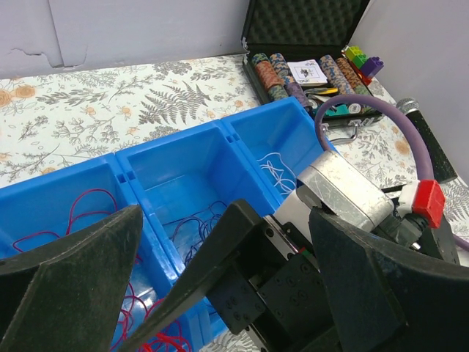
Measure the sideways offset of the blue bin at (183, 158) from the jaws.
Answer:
left: 0.066 meters
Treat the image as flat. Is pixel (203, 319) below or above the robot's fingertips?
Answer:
below
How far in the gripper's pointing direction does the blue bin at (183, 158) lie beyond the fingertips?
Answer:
0.209 meters
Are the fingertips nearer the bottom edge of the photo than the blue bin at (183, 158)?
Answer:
yes
